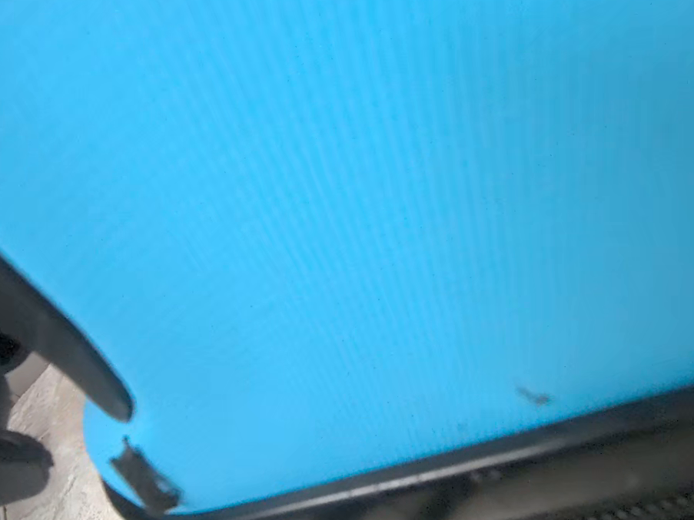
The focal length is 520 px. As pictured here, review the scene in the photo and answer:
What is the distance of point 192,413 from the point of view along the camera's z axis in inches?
2.63

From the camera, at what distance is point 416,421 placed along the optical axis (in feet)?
0.209

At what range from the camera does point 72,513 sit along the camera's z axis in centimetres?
37.8

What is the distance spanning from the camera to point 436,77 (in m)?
0.046

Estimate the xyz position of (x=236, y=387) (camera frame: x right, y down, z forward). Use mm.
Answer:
(-14, 15, 62)

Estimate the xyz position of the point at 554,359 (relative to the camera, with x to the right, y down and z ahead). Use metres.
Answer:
(0.023, 0.011, 0.055)

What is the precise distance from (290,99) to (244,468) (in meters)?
0.051

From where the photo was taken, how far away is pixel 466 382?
5.9cm

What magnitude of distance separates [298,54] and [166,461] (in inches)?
2.31

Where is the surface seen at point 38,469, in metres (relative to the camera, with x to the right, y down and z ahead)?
(-0.059, 0.038, 0.096)

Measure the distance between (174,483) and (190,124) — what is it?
56 millimetres

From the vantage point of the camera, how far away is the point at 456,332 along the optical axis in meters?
0.055

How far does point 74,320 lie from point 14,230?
0.036 ft

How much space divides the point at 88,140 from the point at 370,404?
0.128ft

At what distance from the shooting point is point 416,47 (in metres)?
0.045

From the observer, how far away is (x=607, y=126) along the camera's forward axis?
0.045 m

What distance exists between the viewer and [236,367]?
0.061m
